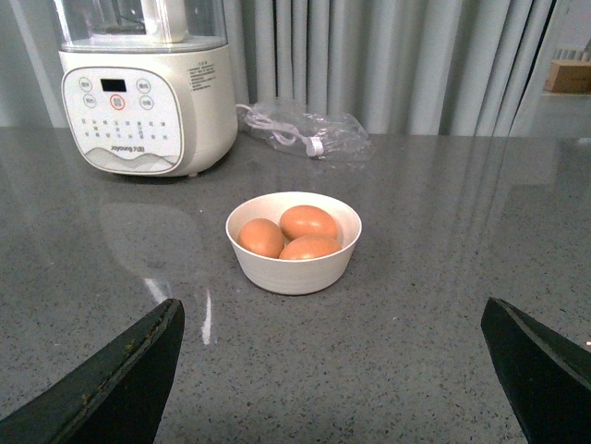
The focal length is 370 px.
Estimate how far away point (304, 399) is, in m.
0.229
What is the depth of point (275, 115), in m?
0.671
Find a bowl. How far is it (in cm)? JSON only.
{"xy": [282, 277], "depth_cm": 29.1}
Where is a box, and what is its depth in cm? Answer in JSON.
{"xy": [559, 80], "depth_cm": 69.3}
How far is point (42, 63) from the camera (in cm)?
67.8
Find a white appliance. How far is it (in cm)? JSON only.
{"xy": [149, 92], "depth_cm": 42.8}
